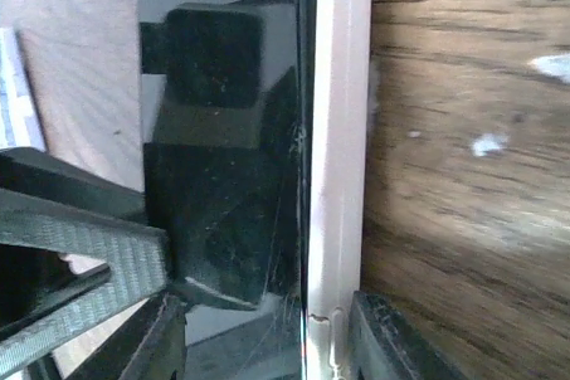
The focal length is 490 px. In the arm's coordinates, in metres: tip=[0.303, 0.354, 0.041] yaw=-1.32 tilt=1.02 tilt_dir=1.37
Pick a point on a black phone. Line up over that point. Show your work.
Black phone: at (228, 0)
Going straight down, the gripper lands at: (282, 318)
Offset right in the image: about -0.017 m
Offset up in the image: about 0.065 m
Image right, in the arm's axes = (cos(yaw), sin(yaw)) = (cos(-1.32), sin(-1.32)) = (0.248, -0.969)
Image up, in the arm's axes = (-sin(yaw), cos(yaw)) = (0.969, 0.248)
Move = offset right * image right + offset up * image up = -0.017 * (0.248, -0.969) + 0.065 * (0.969, 0.248) = (0.059, 0.033) m
New position = tip + move = (0.303, 0.354) + (0.059, 0.033) = (0.362, 0.387) m
Distance to move = sqrt(0.059^2 + 0.033^2) = 0.068 m
Lined up before moving (within 0.02 m)? 0.068 >= 0.02, so no
